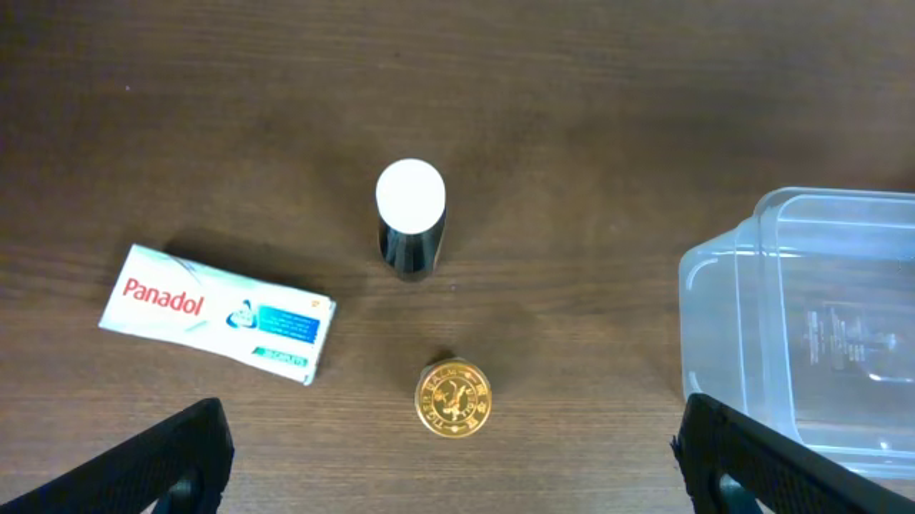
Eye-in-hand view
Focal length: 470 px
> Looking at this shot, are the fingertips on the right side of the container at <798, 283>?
no
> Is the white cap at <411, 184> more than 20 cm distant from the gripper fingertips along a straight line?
no
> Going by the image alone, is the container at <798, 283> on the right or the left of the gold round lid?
right
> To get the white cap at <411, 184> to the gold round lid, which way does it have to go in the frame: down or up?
down
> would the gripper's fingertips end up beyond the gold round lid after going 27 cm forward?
yes
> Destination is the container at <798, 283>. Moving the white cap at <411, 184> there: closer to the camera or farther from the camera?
farther
